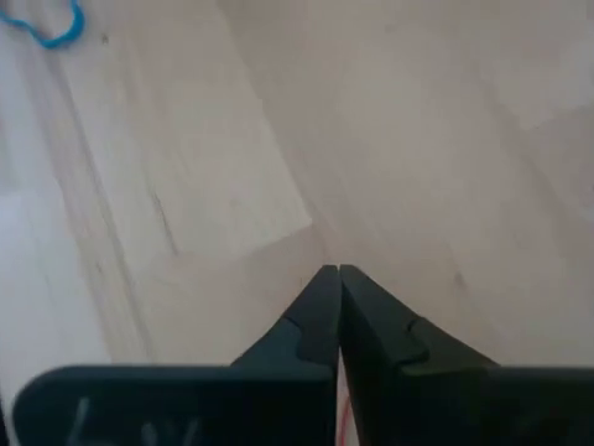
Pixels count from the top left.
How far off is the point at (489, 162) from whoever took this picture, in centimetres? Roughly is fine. 17
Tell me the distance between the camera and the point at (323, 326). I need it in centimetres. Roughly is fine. 7
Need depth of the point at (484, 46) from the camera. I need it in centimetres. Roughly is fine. 17
